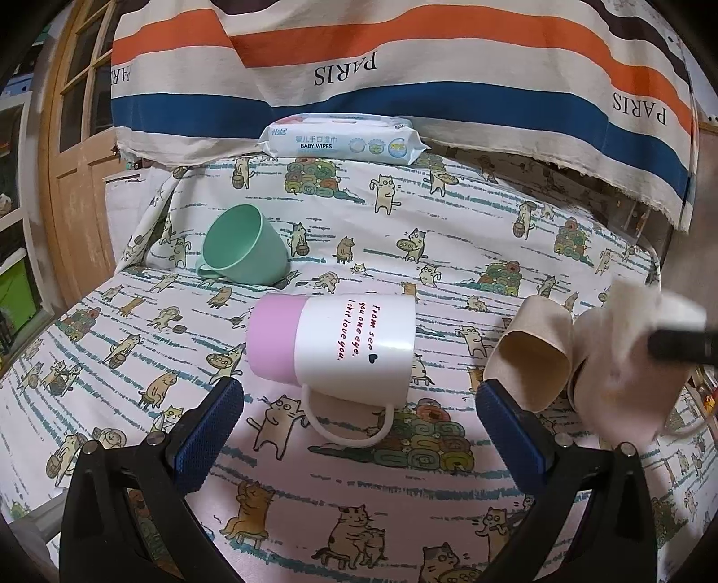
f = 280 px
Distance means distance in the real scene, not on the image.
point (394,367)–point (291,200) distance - 0.283 m
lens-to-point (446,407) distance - 0.198 m
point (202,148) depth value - 0.302 m
